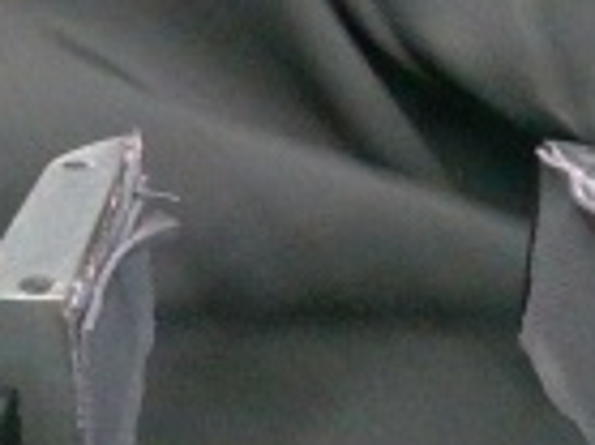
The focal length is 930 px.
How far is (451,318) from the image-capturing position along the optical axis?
0.520 feet

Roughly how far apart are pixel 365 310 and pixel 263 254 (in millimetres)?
20

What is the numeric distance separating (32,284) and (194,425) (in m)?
0.072

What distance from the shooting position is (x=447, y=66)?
177 mm

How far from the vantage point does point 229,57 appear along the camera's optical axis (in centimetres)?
17.6

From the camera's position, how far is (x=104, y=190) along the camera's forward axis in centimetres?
9.1

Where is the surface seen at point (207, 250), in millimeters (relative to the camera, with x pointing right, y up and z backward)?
(-15, -5, -152)

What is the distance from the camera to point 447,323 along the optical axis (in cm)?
15.8

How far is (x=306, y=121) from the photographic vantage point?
0.173m

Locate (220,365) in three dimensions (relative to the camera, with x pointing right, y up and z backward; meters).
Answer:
(-0.013, -0.023, -0.149)

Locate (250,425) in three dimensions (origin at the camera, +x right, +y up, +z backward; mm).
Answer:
(-7, -31, -144)

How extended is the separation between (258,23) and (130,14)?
2.5 cm

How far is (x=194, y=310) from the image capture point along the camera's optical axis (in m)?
0.151

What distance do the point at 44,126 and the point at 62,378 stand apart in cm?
9.1

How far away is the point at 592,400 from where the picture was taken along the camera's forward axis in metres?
0.094

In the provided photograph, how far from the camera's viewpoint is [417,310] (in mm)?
158
